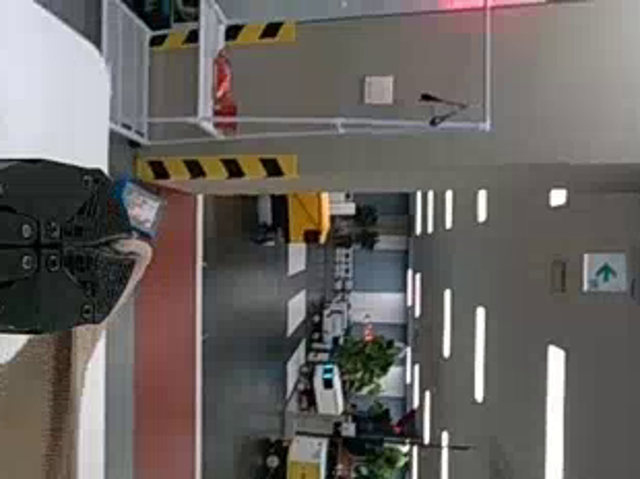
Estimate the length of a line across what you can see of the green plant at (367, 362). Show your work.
Physical size ≈ 109.6 cm
Edge pixels: (367, 341), (367, 393)
Size in pixels = 393 - 341 = 52 px
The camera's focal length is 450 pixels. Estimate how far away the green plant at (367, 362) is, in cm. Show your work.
Depth = focal length * physical size / size in pixels = 450 * 109.6 / 52 = 948.5 cm
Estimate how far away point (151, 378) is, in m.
2.50
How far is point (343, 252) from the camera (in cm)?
1458.6
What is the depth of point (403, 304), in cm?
1428.3
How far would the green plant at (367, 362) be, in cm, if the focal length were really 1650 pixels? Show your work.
Depth = focal length * physical size / size in pixels = 1650 * 109.6 / 52 = 3477.7 cm
